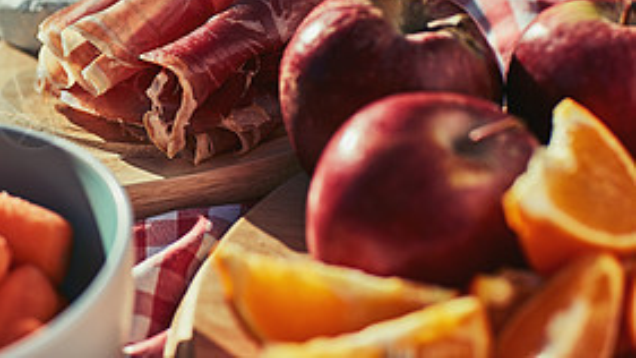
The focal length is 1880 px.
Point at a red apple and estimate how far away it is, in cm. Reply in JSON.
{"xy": [419, 189], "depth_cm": 54.7}
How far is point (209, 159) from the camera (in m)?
0.657
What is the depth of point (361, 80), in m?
0.591
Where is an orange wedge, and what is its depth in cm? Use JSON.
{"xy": [313, 295], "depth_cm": 53.2}
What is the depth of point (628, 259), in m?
0.527
